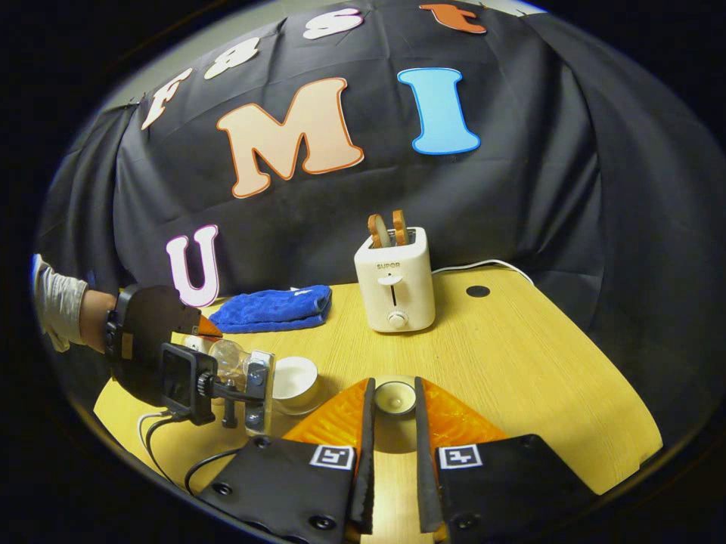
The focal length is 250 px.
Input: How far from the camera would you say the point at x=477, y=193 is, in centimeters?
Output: 50.0 cm
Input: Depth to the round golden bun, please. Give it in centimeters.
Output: Not in frame
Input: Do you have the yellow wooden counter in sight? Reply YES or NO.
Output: YES
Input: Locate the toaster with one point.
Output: x=395, y=279
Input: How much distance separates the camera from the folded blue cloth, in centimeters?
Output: 57.6 cm
